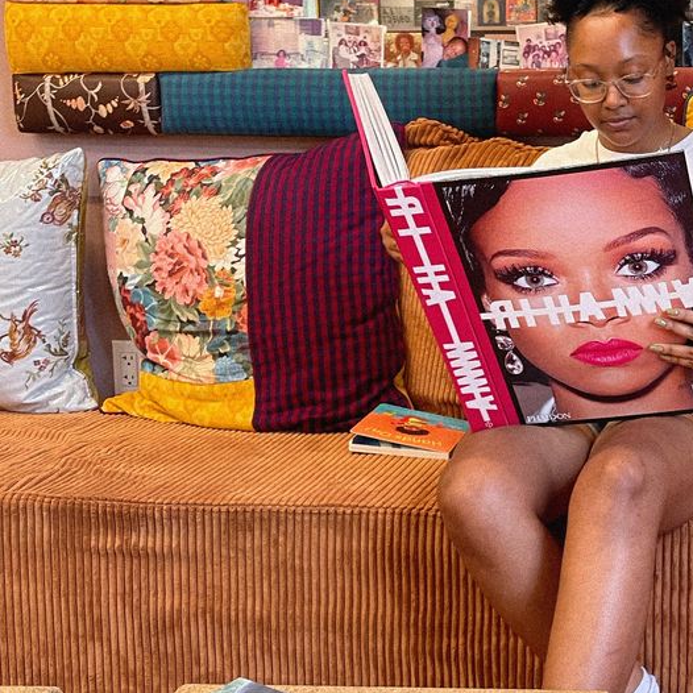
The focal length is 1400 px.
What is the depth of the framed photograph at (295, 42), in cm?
253.5
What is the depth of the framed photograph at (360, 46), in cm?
251.4
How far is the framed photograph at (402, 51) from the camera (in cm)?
250.6
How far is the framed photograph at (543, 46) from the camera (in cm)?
246.3
